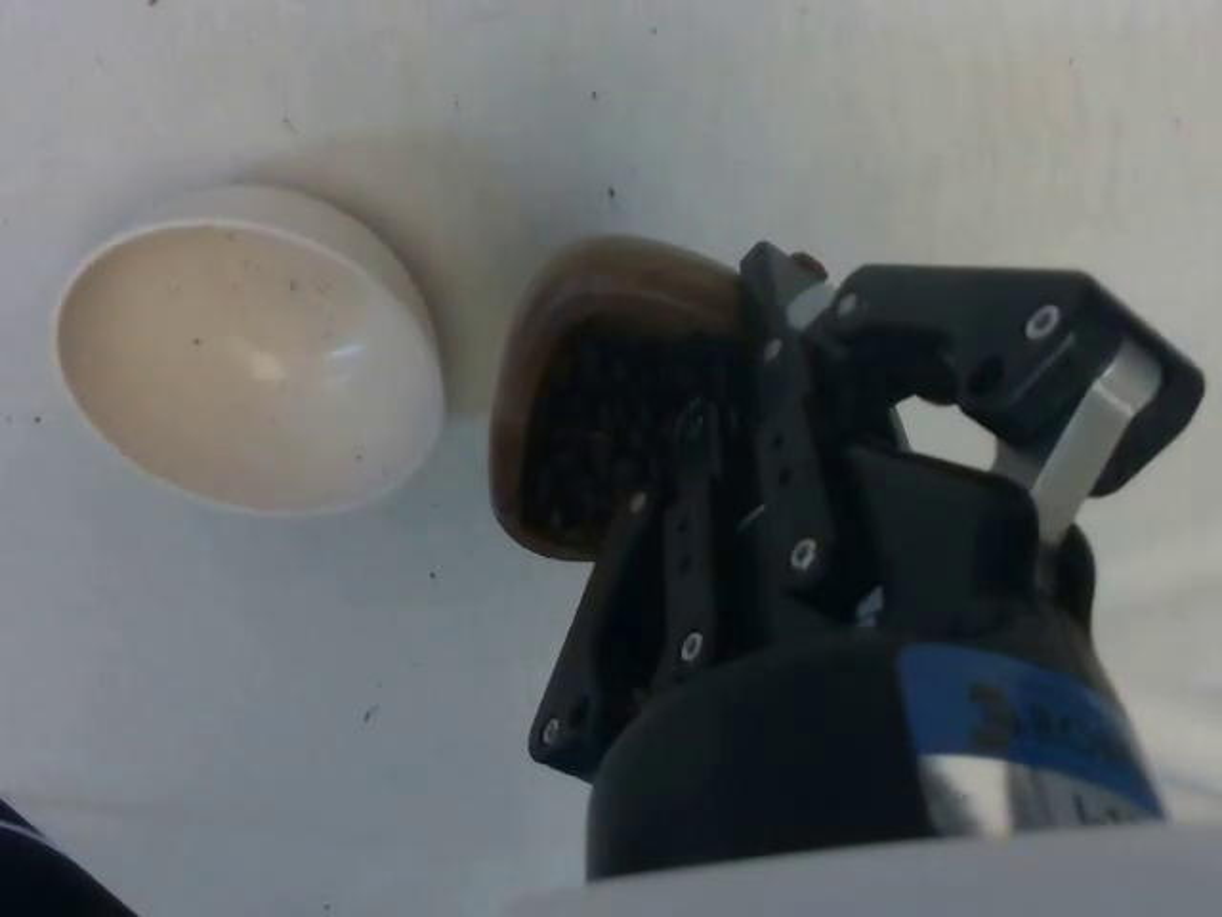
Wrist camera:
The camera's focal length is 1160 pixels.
> Quick check: width of the bowl at (245,348)? No need to be exact.
About 5 inches across.
> Could you estimate how far the bowl at (245,348) is from the camera? No need to be exact.
Roughly 16 inches from the viewpoint.
